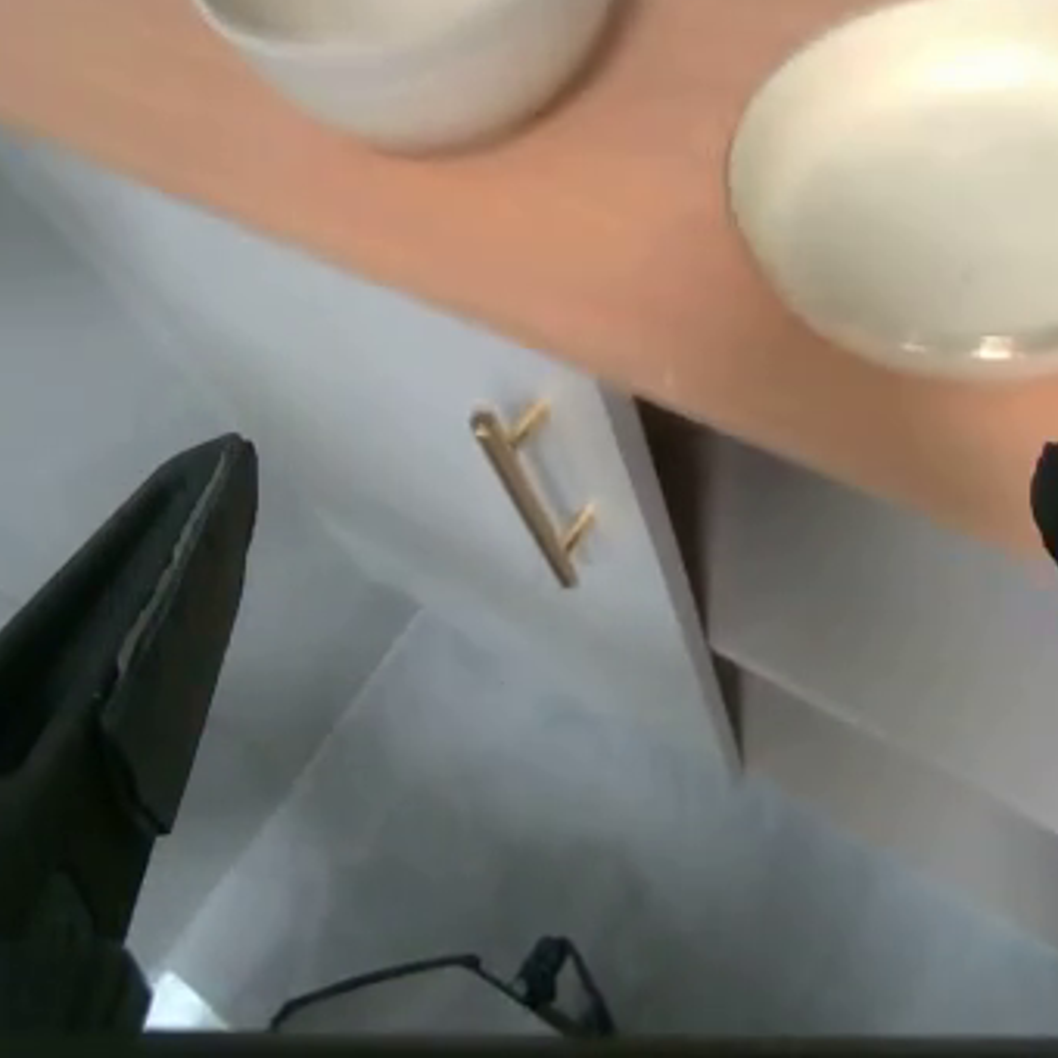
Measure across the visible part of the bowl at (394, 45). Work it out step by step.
Physical size ~ 10.9 cm
Opposite edges: (234, 45), (589, 45)
Apparent size = 589 - 234 = 355 px
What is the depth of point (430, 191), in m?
0.338
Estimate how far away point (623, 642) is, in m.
0.695
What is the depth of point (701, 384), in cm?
28.0
